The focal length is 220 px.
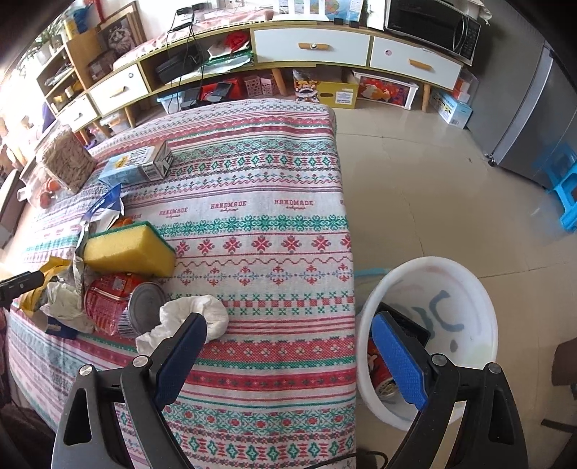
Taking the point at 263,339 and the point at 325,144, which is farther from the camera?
the point at 325,144

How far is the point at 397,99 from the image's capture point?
834 millimetres

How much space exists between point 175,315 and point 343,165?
0.68 meters

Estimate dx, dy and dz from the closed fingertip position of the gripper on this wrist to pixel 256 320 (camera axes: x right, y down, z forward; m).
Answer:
(-0.029, 0.020, 0.052)

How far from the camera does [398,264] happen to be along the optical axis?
0.54m

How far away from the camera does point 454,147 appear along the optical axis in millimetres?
753

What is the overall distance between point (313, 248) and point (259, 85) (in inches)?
41.77

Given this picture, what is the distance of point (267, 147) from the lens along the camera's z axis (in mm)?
266

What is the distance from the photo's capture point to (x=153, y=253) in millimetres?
166

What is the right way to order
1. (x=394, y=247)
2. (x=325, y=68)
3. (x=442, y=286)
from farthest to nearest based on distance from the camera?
(x=325, y=68)
(x=394, y=247)
(x=442, y=286)

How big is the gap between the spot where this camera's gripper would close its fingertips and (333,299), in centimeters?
7.4

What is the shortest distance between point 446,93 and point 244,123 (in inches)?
49.30

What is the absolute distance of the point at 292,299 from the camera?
192 mm

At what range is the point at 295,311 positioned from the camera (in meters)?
0.19

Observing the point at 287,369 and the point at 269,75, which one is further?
the point at 269,75

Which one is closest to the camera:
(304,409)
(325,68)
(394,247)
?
(304,409)

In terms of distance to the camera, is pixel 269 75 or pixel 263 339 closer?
pixel 263 339

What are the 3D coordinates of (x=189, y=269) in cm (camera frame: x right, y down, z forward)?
(-9.9, 1.5, 20.3)

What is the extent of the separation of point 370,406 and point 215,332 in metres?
0.15

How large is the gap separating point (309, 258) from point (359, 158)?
63.3cm

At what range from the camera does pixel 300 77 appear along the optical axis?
2.486 feet

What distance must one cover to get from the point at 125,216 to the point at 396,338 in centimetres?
32.2

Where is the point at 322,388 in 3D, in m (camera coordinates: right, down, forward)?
(0.027, 0.112, 0.160)

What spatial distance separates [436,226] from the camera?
0.58 m

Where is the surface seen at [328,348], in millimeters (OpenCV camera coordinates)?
(33, 80, 175)

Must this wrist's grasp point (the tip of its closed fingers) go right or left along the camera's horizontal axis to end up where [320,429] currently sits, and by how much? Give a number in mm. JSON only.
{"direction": "right", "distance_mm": 25}

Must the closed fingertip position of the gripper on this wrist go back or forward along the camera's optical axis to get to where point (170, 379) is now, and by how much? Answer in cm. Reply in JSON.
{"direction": "back", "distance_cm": 6.5}
